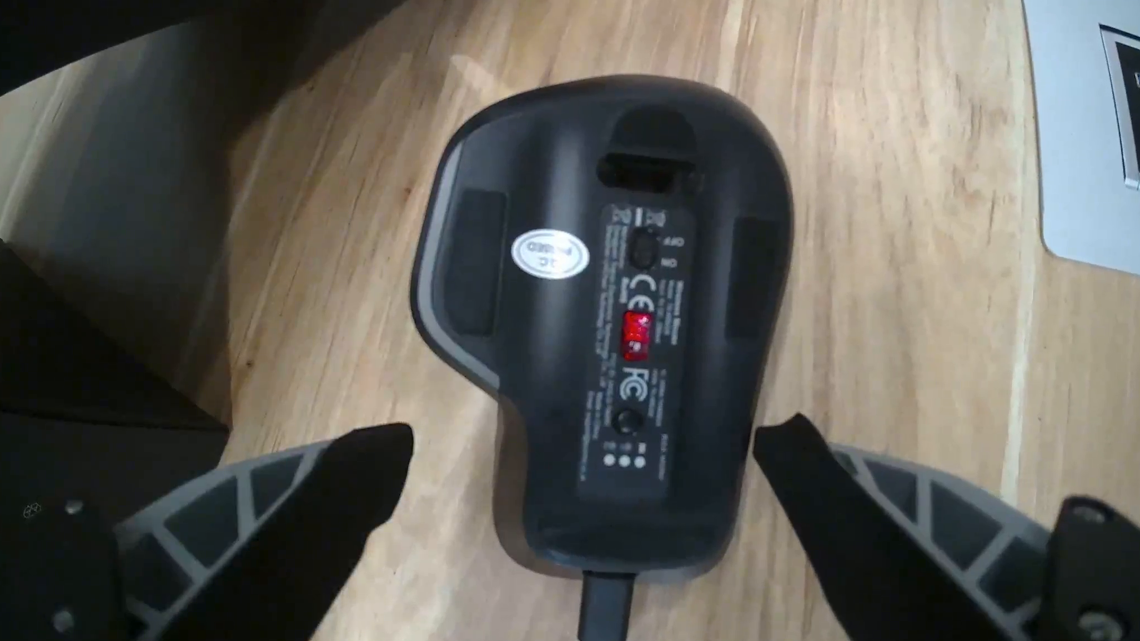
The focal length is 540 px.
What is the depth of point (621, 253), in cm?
11.2
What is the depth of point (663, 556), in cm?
11.2
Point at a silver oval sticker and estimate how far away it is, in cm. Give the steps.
Location: (546, 253)
Edges: (511, 254), (588, 254)
Apparent size = 588 - 511 = 77 px
True size: about 1.6 cm
Distance from the camera = focal length * true size / apparent size = 540 * 1.6 / 77 = 11.2 cm
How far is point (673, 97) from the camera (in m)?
0.116
